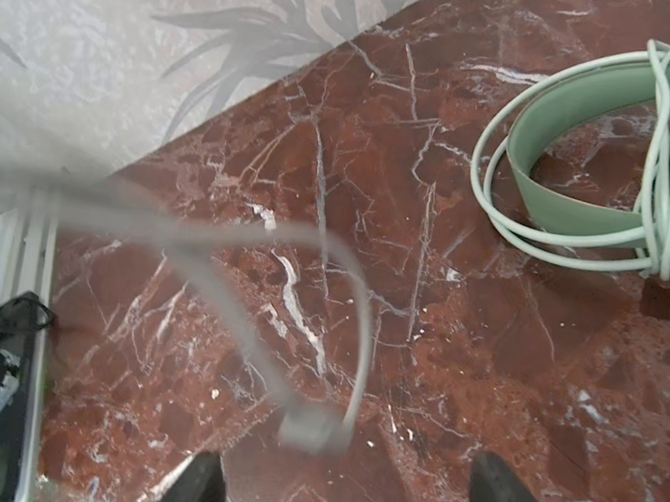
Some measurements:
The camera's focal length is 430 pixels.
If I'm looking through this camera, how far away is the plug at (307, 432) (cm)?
29.3

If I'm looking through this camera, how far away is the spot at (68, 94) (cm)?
55.9

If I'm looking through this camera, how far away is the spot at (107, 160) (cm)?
63.1

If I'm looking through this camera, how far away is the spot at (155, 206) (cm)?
49.2

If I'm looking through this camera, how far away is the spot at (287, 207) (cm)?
42.1

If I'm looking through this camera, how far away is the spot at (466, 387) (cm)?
27.6

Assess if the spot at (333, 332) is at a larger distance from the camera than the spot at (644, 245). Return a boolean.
true

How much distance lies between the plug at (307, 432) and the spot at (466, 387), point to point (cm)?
10.7

